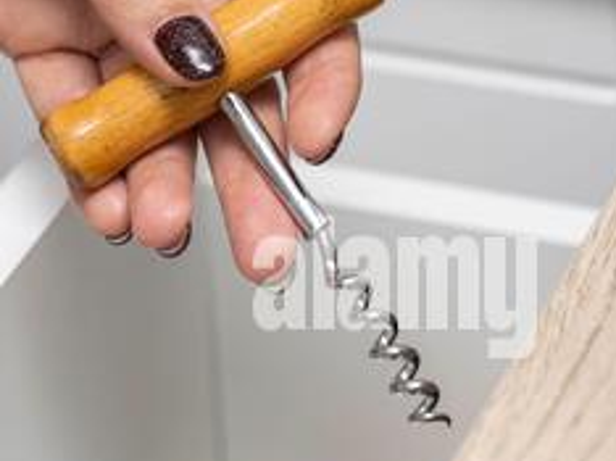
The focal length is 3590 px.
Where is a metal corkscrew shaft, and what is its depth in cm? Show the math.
Location: (333, 270)
Edge pixels: (227, 93), (448, 425)
Span in the image = √((448 - 227)² + (425 - 93)²) = 399 px
Actual span ≈ 9.4 cm
Depth = focal length · actual span / span in the image = 3590 · 9.4 / 399 = 84.6 cm
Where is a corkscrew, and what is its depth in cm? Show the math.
Location: (248, 61)
Edge pixels: (217, 14), (427, 420)
Span in the image = √((427 - 217)² + (420 - 14)²) = 457 px
Actual span ≈ 10.7 cm
Depth = focal length · actual span / span in the image = 3590 · 10.7 / 457 = 84.1 cm
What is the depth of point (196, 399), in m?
0.986
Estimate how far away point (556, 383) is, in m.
0.677
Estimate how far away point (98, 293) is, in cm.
93.0
